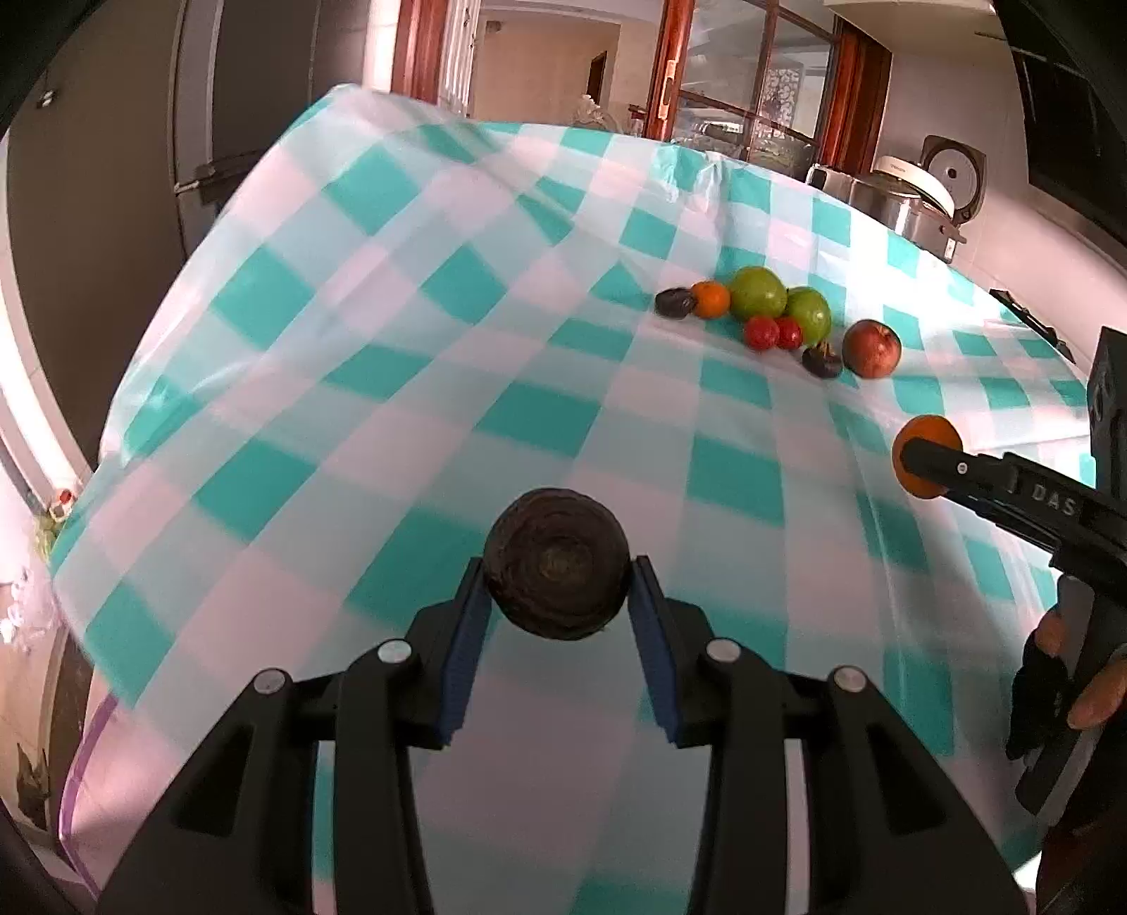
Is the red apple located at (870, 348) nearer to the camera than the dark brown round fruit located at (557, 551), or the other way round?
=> The dark brown round fruit.
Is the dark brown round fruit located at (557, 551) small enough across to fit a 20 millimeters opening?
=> No.
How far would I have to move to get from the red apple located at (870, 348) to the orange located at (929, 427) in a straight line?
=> 237 millimeters.
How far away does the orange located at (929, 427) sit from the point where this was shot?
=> 162 millimeters.
